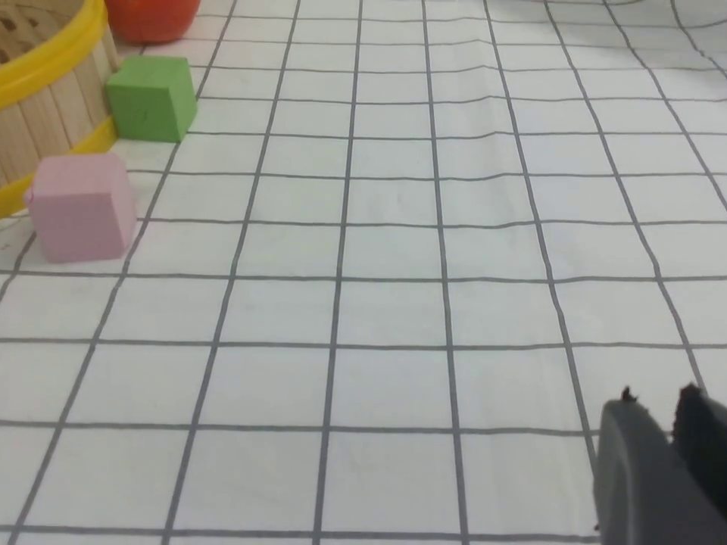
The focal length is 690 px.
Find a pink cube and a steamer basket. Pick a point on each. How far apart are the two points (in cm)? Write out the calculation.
Pink cube: pixel (79, 195), depth ~ 29.1 cm
Steamer basket: pixel (21, 112), depth ~ 31.9 cm
Offset in the image plane ~ 5.8 cm
Depth offset = 31.9 - 29.1 = 2.8 cm
Total distance = sqrt(offset in the image plane**2 + depth offset**2) = sqrt(5.8**2 + 2.8**2) = 6.4 cm
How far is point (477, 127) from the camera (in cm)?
40.4
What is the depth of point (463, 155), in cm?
38.2
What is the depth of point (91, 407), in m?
0.256
